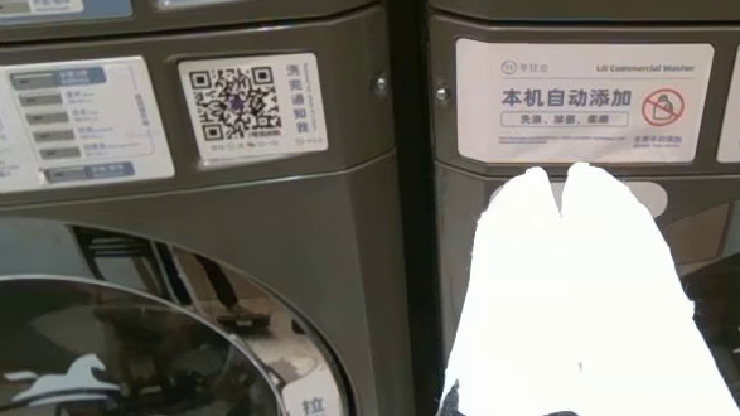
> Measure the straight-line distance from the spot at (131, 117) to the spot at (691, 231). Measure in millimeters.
Approximately 454 mm.
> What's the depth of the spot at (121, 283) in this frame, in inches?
Approximately 29.2 in.
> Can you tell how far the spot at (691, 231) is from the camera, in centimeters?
Approximately 67.4 cm.
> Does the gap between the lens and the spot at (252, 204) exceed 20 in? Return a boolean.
True
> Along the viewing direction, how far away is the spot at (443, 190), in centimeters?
Approximately 69.5 cm.
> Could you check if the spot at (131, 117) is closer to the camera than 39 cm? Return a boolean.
False
